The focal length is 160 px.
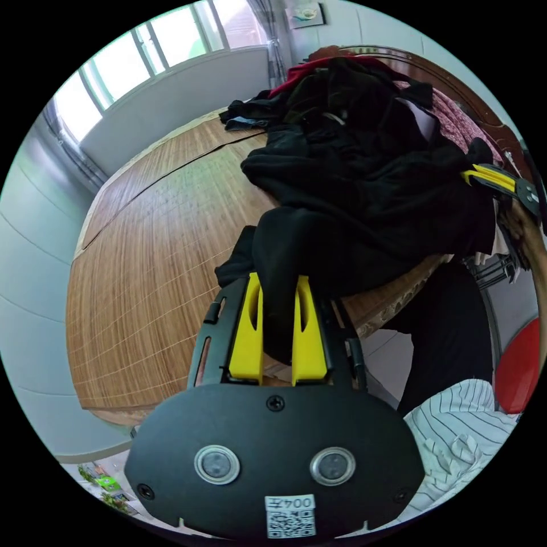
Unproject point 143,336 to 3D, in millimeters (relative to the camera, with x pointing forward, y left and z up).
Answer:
(328, 363, -158)

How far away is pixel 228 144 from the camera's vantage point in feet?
1.926

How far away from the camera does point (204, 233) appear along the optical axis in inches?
16.28

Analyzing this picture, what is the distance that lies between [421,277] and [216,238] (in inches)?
21.10

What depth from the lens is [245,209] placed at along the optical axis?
0.425 metres

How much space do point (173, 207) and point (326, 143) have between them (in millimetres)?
601

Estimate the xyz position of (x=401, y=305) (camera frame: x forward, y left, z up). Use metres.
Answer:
(0.329, -0.313, -0.068)

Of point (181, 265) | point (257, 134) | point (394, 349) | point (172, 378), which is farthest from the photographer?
point (394, 349)

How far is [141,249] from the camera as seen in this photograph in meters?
0.433

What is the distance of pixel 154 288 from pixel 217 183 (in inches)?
15.69

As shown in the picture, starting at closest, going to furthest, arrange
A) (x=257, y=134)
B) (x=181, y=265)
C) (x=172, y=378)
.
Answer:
(x=172, y=378)
(x=181, y=265)
(x=257, y=134)

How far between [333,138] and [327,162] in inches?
6.68

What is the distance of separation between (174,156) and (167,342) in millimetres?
963

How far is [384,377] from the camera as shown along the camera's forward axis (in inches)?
28.64

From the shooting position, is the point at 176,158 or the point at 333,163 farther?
the point at 176,158

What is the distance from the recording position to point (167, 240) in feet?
1.395

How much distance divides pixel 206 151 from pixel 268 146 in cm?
35.5

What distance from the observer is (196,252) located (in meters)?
0.395

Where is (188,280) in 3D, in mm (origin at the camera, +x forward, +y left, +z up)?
(368, 223, -7)

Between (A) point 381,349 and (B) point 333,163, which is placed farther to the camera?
(A) point 381,349

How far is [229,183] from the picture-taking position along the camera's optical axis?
1.568 feet

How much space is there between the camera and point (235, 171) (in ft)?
1.636

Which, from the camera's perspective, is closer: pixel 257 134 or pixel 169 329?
pixel 169 329
